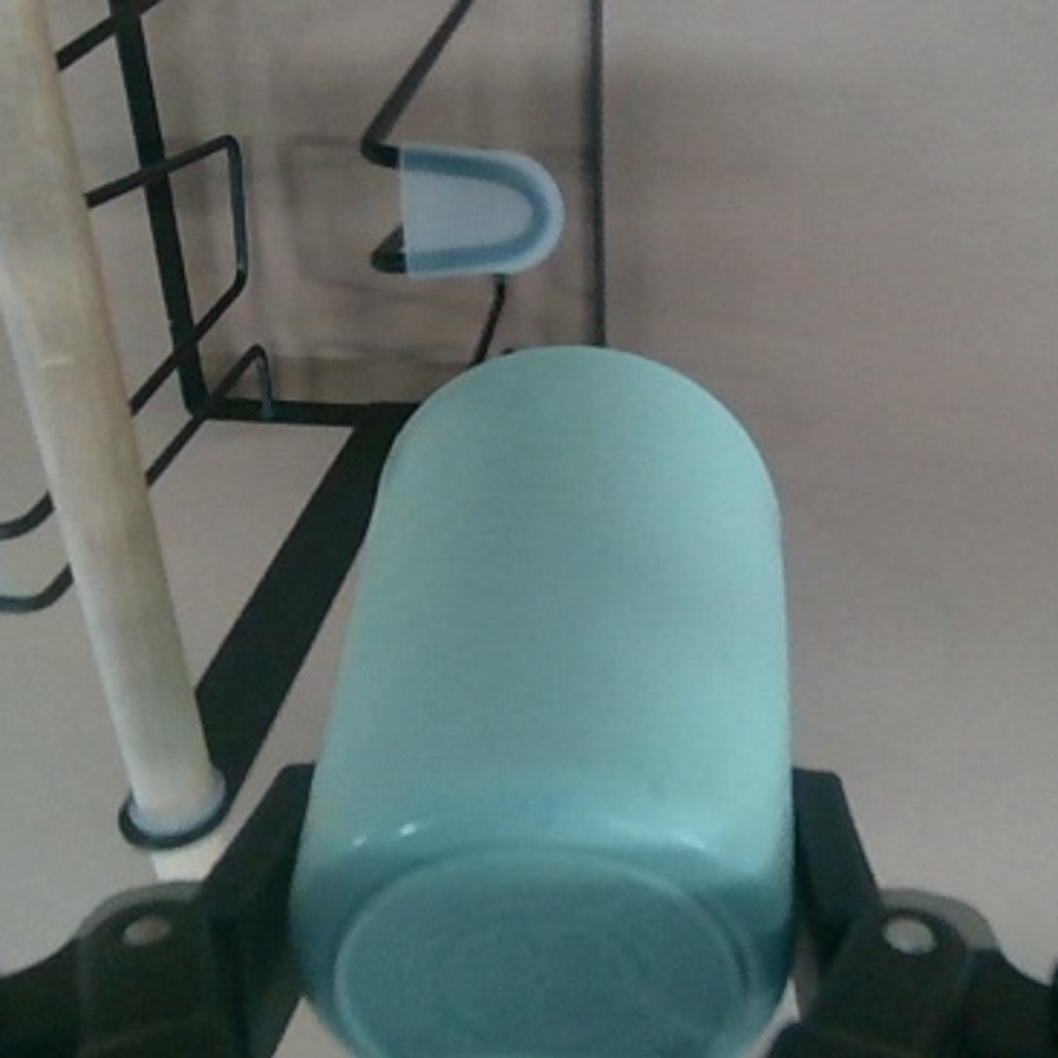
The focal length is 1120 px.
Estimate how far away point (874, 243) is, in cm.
32.1
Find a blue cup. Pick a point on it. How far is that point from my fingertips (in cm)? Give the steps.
Where the fingertips would meet: pixel (568, 822), depth ≈ 16.4 cm
Blue cup: pixel (540, 915), depth ≈ 11.3 cm
Ahead = object depth - fingertip depth = 11.3 - 16.4 = -5.1 cm
Right of the fingertips ≈ 0.0 cm
Down from the fingertips ≈ -0.9 cm
Straight-line distance = sqrt(ahead^2 + right^2 + down^2) = sqrt((-5.1)^2 + 0.0^2 + (-0.9)^2) = 5.2 cm
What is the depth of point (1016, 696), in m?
0.394
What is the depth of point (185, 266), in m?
0.336
